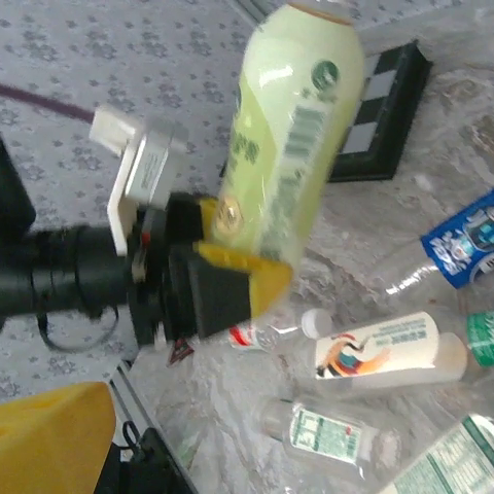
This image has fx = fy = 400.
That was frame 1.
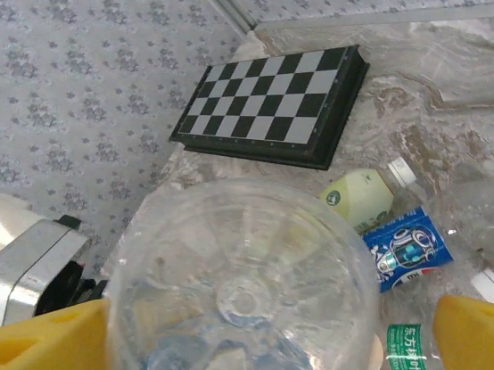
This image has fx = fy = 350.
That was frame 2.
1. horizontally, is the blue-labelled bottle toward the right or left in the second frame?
Right.
